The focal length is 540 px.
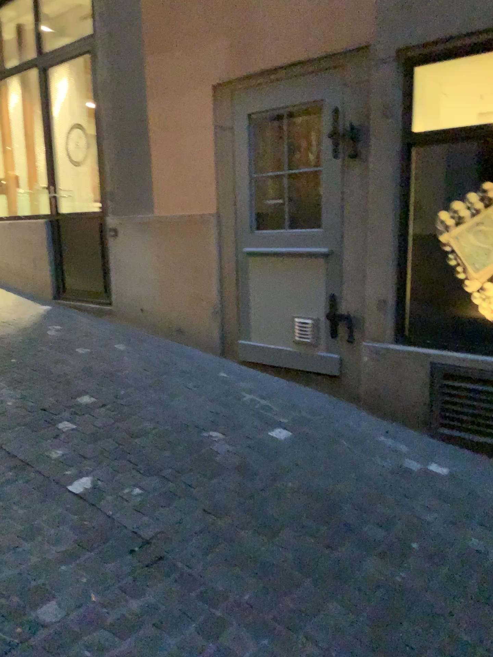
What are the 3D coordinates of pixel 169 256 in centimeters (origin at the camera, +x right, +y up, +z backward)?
(-62, 53, -447)

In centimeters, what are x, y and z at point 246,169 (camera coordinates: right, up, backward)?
(1, 109, -388)

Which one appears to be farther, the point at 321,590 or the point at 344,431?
the point at 344,431

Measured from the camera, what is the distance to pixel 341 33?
10.5 ft

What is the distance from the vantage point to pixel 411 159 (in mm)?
3117

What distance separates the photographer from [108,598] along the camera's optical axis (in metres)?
1.82

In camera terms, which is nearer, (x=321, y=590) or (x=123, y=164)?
(x=321, y=590)

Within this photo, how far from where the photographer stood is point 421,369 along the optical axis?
319cm

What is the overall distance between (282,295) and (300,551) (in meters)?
2.00

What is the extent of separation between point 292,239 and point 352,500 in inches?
72.5

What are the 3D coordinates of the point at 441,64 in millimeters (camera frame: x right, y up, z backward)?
(1223, 1603, -3383)

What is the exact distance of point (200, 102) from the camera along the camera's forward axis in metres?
4.02

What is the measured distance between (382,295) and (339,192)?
703 millimetres

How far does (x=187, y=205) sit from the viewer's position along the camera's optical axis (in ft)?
14.1

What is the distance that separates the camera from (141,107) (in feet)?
14.8

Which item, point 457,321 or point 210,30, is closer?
point 457,321

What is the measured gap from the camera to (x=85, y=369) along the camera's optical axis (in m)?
3.85

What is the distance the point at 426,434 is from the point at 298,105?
221cm

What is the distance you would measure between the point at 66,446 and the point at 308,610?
5.05ft

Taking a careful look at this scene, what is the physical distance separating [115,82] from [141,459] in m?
3.38

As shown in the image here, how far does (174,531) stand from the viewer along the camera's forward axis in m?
2.20

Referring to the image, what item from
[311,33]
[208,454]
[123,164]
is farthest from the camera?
[123,164]

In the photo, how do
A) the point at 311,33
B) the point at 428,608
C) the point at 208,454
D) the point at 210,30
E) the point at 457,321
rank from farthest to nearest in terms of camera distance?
the point at 210,30 > the point at 311,33 > the point at 457,321 > the point at 208,454 > the point at 428,608
